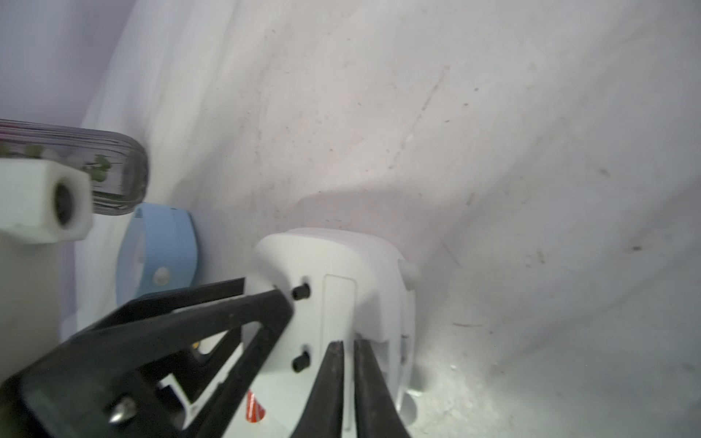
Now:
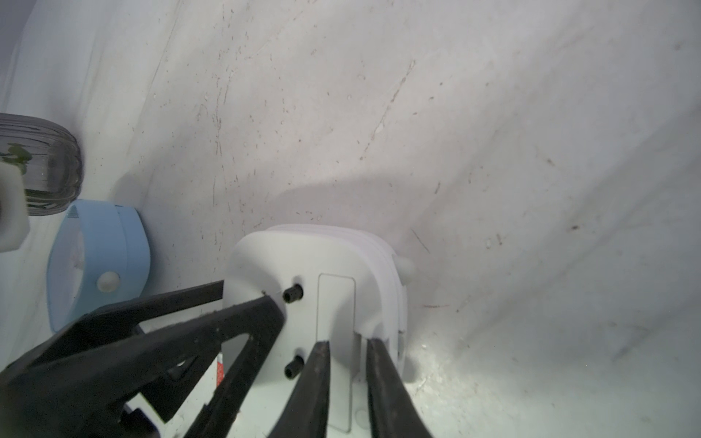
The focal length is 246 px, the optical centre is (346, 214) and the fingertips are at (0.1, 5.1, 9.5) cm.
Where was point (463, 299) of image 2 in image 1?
[498, 320]
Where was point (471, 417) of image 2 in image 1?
out of view
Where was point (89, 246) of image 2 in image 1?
[149, 244]
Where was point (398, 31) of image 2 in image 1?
[432, 37]
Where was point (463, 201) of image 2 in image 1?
[499, 213]
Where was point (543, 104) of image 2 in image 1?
[598, 107]
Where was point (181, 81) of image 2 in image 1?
[228, 97]
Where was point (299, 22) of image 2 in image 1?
[334, 37]
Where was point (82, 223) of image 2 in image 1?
[145, 223]
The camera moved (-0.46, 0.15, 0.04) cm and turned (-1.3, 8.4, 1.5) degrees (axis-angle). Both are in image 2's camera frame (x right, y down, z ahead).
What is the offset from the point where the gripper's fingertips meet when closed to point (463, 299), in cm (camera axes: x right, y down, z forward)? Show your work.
Same point in image 1: (498, 320)
Lens distortion: small
Corrected for the turn = (498, 320) rotated by (1.3, -8.4, -1.5) degrees = (453, 303)
Shift in x = 453 - 463 = -10 px
Pixels from centre = 453 - 346 = 107 px
Depth = (focal length * move right - pixels from centre * move ahead) / shift = (246 * (-0.46) - 107 * 0.04) / (-10) = (-113.16 - 4.28) / (-10) = -117.44 / (-10) = 11.7 cm
Right of the camera ~ 5.6 cm
Down from the camera ~ 3.8 cm
From the fingertips = (right, down, depth) - fingertips = (5.6, 3.8, 11.7) - (0.1, 5.1, 9.5) = (5.5, -1.3, 2.2) cm
Between the fingers? no
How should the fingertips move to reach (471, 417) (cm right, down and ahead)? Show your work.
Same point in image 1: out of view, so can't triangulate
Estimated depth ~ 11.5 cm
Right of the camera ~ 5.9 cm
Down from the camera ~ 8.9 cm
From the fingertips = (right, down, depth) - fingertips = (5.9, 8.9, 11.5) - (0.1, 5.1, 9.5) = (5.8, 3.8, 2.0) cm
Between the fingers? no
